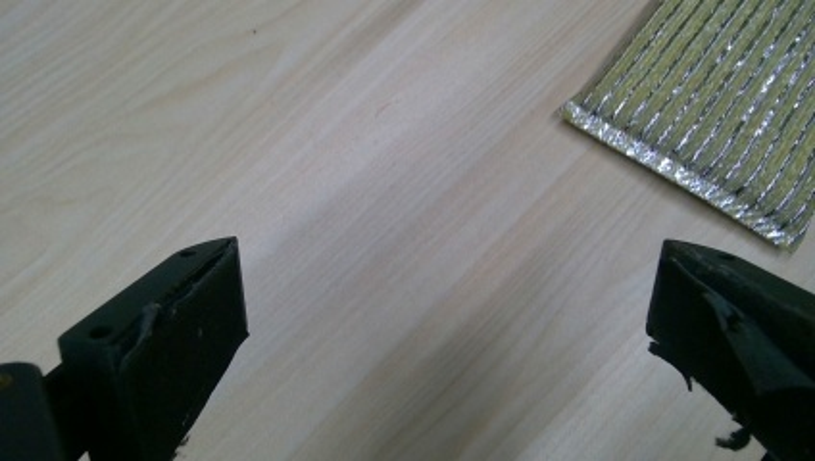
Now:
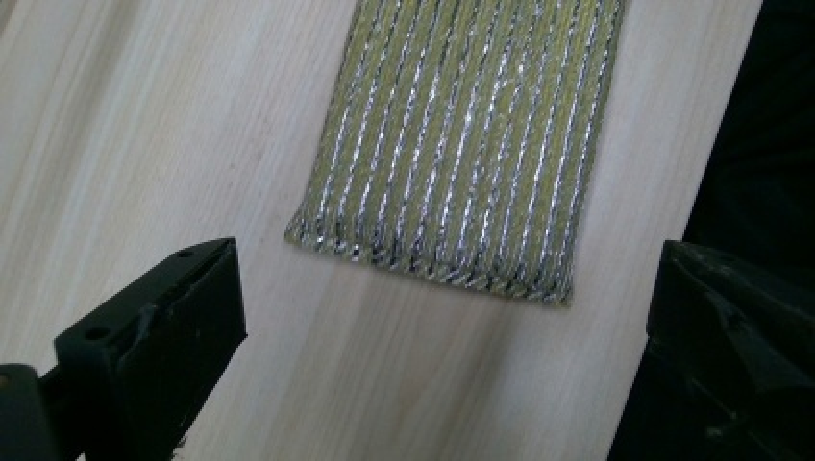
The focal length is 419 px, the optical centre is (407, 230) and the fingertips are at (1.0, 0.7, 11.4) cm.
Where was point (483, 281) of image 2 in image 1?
[720, 199]
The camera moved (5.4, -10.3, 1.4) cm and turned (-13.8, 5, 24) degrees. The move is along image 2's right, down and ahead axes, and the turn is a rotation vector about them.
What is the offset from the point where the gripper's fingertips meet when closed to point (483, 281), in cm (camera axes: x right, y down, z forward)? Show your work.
In image 1: (720, 199)
Lens distortion: small
Corrected for the turn = (720, 199) rotated by (13.8, -5, -24) degrees = (629, -22)
Shift in y = -22 − 281 = -303 px
Pixels from centre = -22 − 230 = -252 px
Depth = (focal length × move down − pixels from centre × move ahead) / shift = (419 × (-10.3) − (-252) × 1.4) / (-303) = (-4315.7 − (-352.8)) / (-303) = -3962.9 / (-303) = 13.1 cm
Right of the camera = (x − centre x) × depth / focal length = (483 − 407) × 13.1 / 419 = 2.4 cm
Down from the camera = (y − centre y) × depth / focal length = (281 − 230) × 13.1 / 419 = 1.6 cm
Offset = (right, down, depth) − fingertips = (2.4, 1.6, 13.1) − (1.0, 0.7, 11.4) = (1.4, 0.9, 1.7) cm
Is that point where the fingertips would close? maybe
